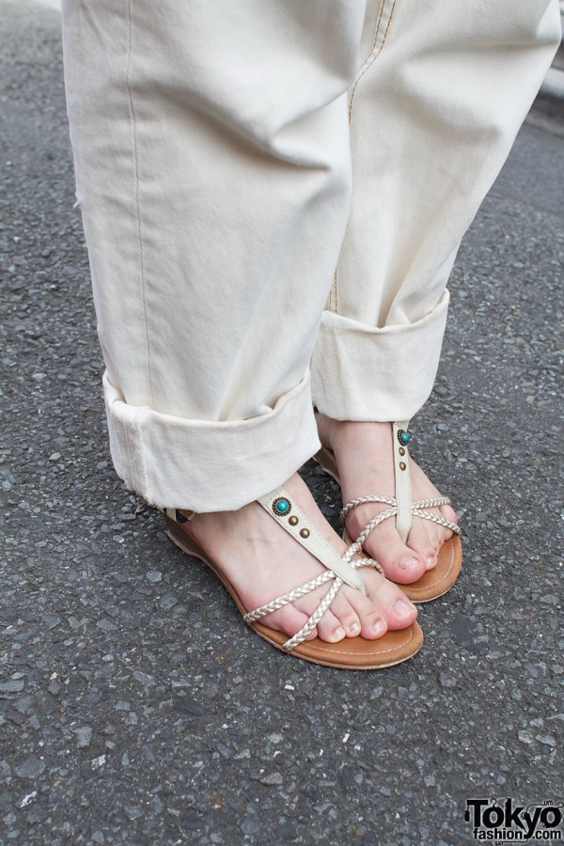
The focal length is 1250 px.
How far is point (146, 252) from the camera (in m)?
0.810
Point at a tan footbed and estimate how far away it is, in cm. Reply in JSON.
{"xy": [316, 647], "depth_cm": 92.4}
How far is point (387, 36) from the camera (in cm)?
91.2
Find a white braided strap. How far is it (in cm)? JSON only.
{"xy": [308, 589], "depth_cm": 93.1}
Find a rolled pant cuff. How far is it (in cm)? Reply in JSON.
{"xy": [209, 451], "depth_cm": 86.3}
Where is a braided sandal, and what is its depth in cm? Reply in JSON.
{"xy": [331, 576], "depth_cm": 93.9}
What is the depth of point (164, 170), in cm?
78.1
